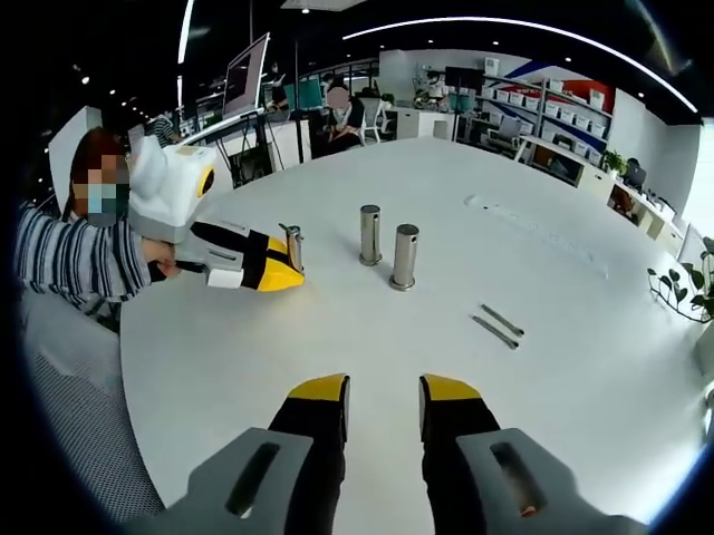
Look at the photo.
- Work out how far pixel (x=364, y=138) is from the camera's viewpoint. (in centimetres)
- ~218.8 cm
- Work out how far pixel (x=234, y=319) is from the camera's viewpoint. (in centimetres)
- ~20.4 cm
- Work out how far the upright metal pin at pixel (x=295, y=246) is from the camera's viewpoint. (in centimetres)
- ~21.1 cm
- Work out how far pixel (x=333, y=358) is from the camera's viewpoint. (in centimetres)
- ~17.9 cm
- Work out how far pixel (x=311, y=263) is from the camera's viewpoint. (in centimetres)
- ~26.5 cm
